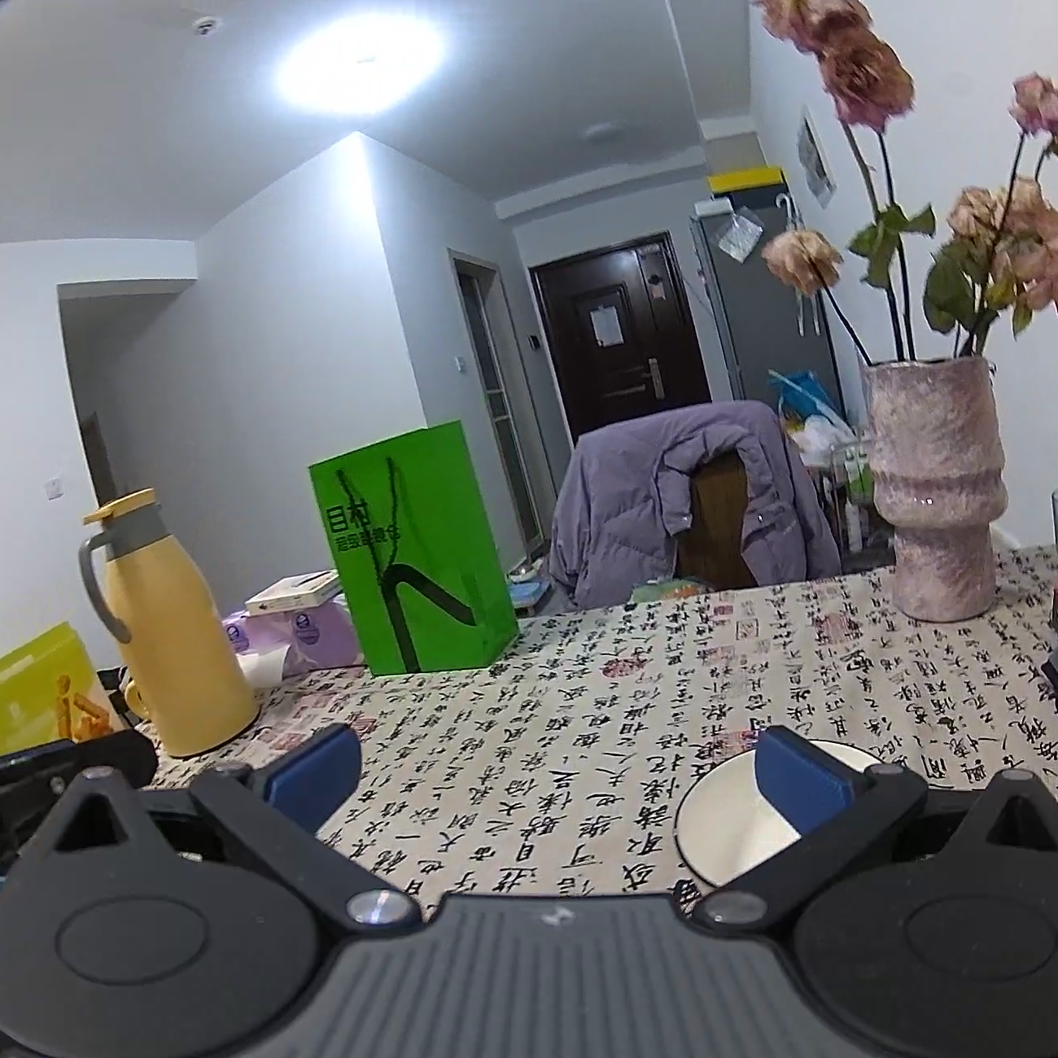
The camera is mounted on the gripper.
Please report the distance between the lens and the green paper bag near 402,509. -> 66.9 cm.
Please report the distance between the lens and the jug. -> 62.6 cm.
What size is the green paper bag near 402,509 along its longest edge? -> 28.0 cm.
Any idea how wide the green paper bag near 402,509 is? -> 19.7 cm.
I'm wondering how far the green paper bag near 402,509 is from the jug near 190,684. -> 33.9 cm.
